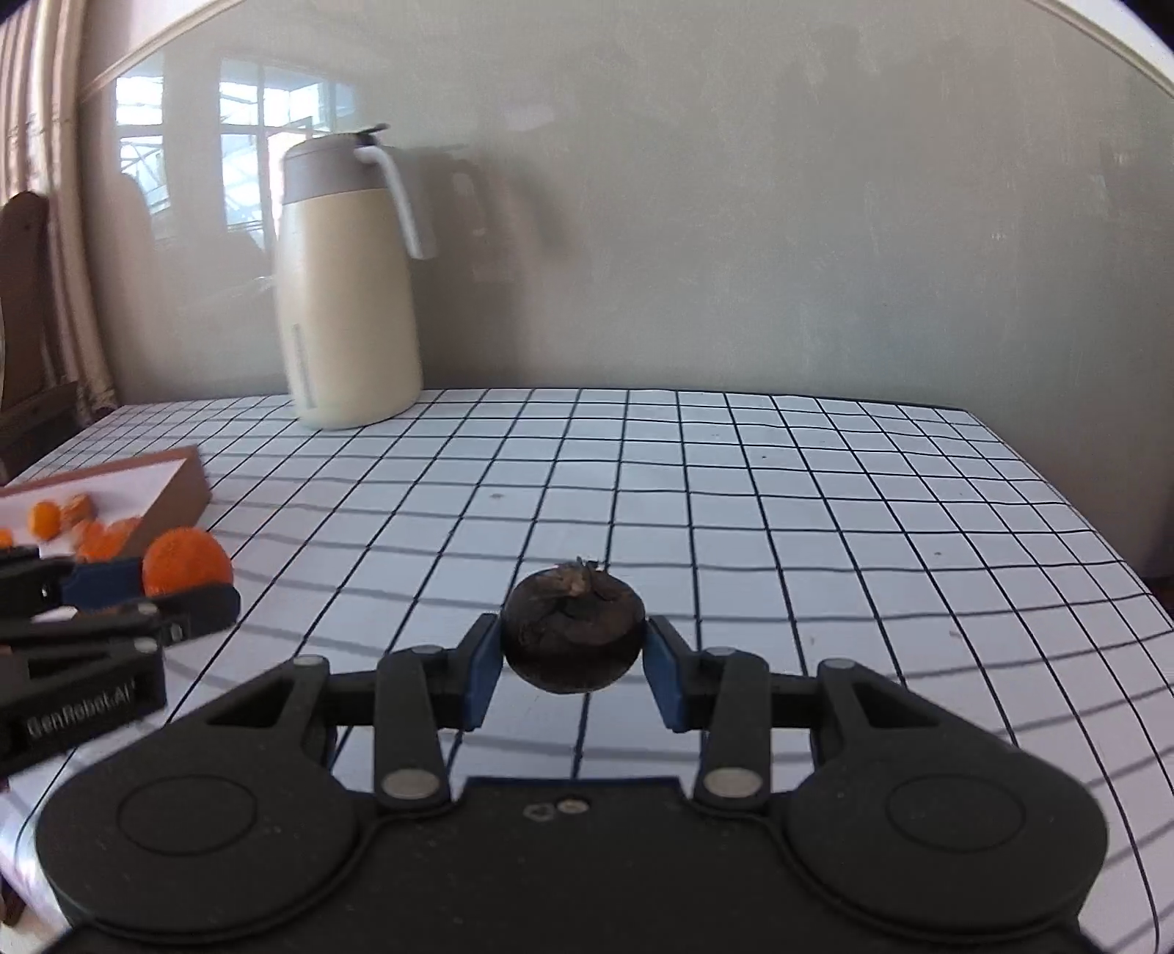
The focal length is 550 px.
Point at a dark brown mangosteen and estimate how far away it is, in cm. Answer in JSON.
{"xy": [573, 632], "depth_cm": 13.4}
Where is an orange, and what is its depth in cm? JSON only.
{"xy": [188, 562], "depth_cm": 16.9}
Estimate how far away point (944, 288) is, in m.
0.465
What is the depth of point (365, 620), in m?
0.263
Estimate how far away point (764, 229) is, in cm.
47.6
